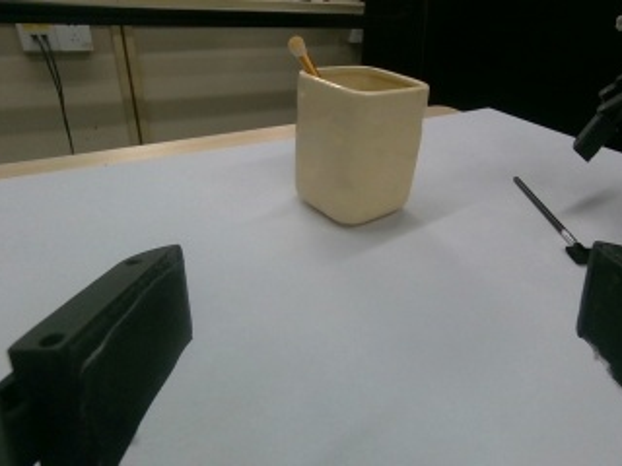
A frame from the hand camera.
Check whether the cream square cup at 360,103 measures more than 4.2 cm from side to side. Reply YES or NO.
YES
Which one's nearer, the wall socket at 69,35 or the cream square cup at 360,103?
the cream square cup
